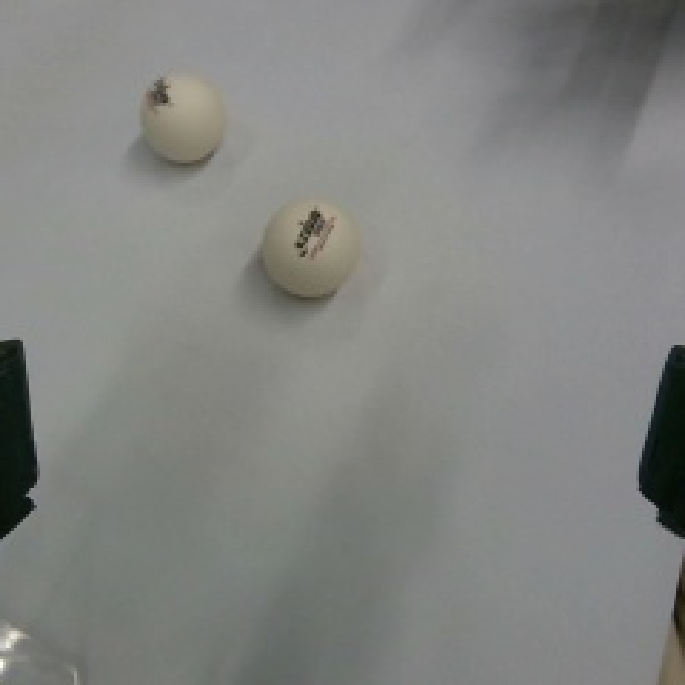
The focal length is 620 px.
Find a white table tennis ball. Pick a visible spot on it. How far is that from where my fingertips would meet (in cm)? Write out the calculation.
Where the fingertips would meet: pixel (332, 384), depth ≈ 11.4 cm
White table tennis ball: pixel (181, 101), depth ≈ 27.8 cm
Ahead = object depth − fingertip depth = 27.8 − 11.4 = 16.4 cm
Right of the fingertips ≈ -5.4 cm
Down from the fingertips ≈ -11.6 cm
Straight-line distance = √(ahead² + right² + down²) = √(16.4² + (-5.4)² + (-11.6)²) = 20.8 cm
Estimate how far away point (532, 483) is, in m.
0.231
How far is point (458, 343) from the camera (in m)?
0.258
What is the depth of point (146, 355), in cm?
26.1
